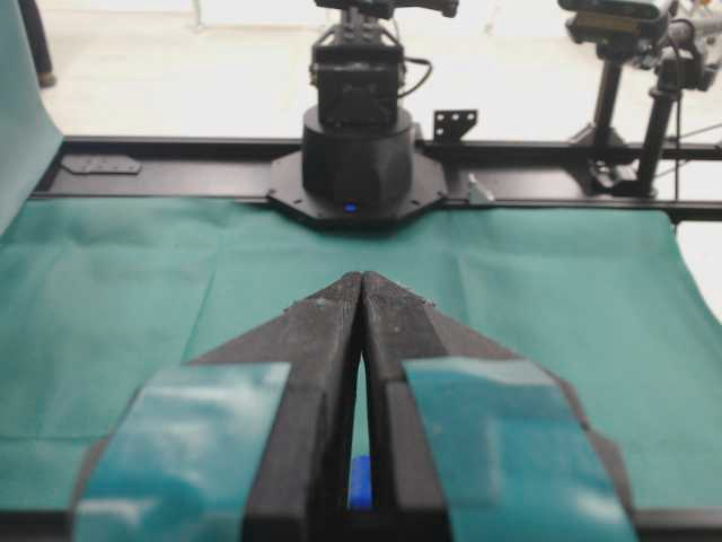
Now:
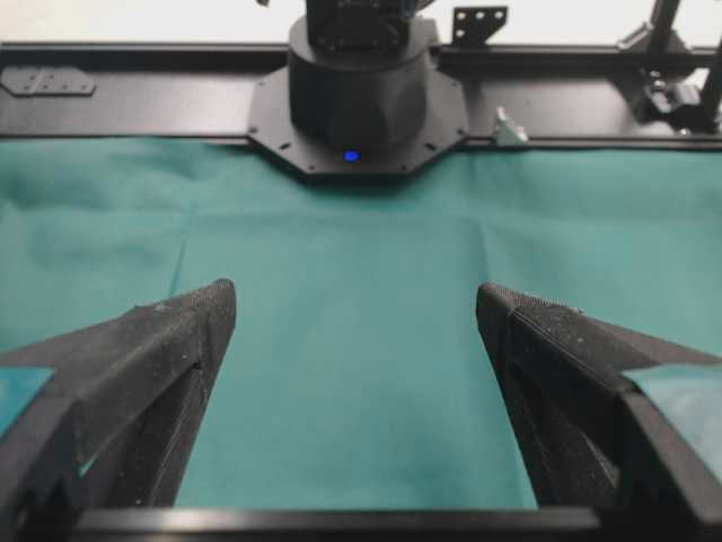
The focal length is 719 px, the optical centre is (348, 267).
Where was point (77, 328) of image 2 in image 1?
[127, 322]
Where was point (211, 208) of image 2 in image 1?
[237, 246]
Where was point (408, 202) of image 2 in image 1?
[398, 243]
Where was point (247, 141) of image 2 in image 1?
[267, 200]
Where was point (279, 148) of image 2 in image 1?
[293, 202]
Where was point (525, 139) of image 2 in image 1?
[492, 199]
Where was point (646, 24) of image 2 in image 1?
[591, 123]
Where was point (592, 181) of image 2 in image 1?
[548, 229]
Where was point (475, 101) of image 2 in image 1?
[453, 178]
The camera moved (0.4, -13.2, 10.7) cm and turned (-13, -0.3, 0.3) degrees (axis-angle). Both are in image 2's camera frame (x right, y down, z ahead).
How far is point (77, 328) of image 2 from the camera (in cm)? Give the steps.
Same point in image 1: (127, 322)
Lens distortion: small
With the camera's turn undone = (127, 322) rotated by (13, 0.3, -0.3) degrees = (129, 159)
Disparity in y = 159 - 328 = -169 px
Pixels from centre = 159 - 267 = -108 px
Depth = (focal length × move down - pixels from centre × move ahead) / disparity = (719 × (-13.2) - (-108) × 10.7) / (-169) = (-9490.8 - (-1155.6)) / (-169) = -8335.2 / (-169) = 49.3 cm
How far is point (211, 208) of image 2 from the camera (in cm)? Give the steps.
Same point in image 1: (237, 246)
Lens distortion: small
With the camera's turn undone = (237, 246) rotated by (13, 0.3, -0.3) degrees = (237, 79)
Disparity in y = 79 - 208 = -129 px
Pixels from centre = 79 - 267 = -188 px
Depth = (focal length × move down - pixels from centre × move ahead) / disparity = (719 × (-13.2) - (-188) × 10.7) / (-129) = (-9490.8 - (-2011.6)) / (-129) = -7479.2 / (-129) = 58.0 cm
